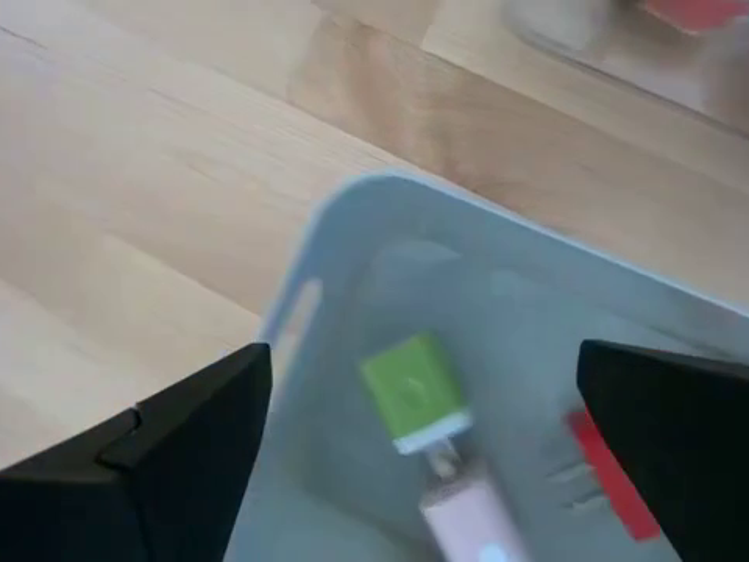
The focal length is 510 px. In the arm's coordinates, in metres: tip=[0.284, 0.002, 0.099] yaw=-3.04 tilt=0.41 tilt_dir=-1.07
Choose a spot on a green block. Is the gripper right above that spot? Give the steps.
Green block: pixel (415, 383)
Going straight down, the gripper lands at: (451, 327)
Offset right in the image ≈ -0.012 m
Offset up in the image ≈ -0.018 m
Image right, in the arm's axes = (cos(yaw), sin(yaw)) = (cos(-3.04), sin(-3.04)) = (-0.995, -0.101)
Image up, in the arm's axes = (-sin(yaw), cos(yaw)) = (0.101, -0.995)
Move = offset right × image right + offset up × image up = -0.012 × (-0.995, -0.101) + (-0.018) × (0.101, -0.995) = (0.010, 0.019) m
Goal = tip + move = (0.284, 0.002) + (0.010, 0.019) = (0.294, 0.021) m
Distance to move = √(0.010² + 0.019²) = 0.021 m
Lined up (within 0.02 m)? 0.021 ≥ 0.02, so no
